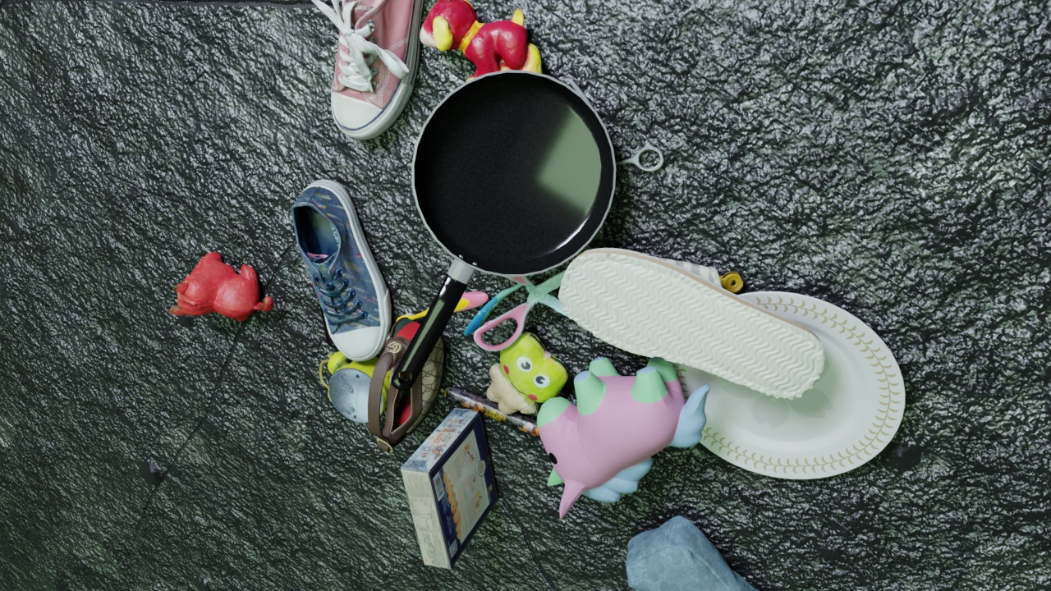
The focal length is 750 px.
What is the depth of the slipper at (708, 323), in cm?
77.2
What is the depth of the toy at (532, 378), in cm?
92.0
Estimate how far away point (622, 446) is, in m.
0.793
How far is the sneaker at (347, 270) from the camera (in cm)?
92.6
